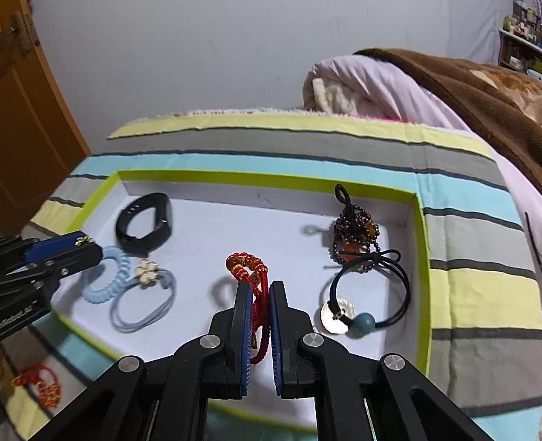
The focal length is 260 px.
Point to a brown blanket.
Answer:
(515, 107)

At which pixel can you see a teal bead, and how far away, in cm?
(363, 323), 13.1 cm

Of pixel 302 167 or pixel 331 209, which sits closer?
pixel 331 209

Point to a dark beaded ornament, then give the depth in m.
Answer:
(357, 231), 0.167 m

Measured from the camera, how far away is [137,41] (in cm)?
84.7

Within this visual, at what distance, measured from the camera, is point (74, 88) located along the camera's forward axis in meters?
0.897

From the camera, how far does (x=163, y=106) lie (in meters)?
1.117

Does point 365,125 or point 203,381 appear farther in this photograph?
point 365,125

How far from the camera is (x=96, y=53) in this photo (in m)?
0.819

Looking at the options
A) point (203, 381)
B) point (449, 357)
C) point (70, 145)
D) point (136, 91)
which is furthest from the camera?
point (136, 91)

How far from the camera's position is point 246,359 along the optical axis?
0.073 metres

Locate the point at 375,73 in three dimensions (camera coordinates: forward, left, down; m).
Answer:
(0.433, -0.210, -0.291)

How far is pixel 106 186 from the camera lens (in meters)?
0.228

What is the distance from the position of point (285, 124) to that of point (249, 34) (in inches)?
38.32

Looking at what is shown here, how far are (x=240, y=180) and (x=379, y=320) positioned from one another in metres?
0.144

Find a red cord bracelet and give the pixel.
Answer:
(251, 278)

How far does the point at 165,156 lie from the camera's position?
301 millimetres

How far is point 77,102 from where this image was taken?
958 mm

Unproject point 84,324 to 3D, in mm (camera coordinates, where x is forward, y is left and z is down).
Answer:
(156, 146, 82)

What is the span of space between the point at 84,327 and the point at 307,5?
4.361ft

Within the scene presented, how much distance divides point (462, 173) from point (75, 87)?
4.806 feet
